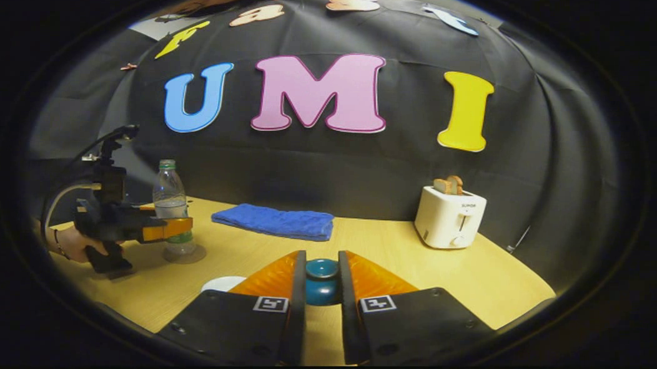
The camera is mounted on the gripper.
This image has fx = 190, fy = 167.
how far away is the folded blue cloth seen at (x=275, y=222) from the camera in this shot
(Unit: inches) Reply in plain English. Estimated at 19.6 inches.
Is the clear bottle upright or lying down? upright
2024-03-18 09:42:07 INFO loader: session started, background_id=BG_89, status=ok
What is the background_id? BG_89
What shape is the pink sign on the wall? a letter M
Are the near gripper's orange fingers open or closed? partly open, around a teal object
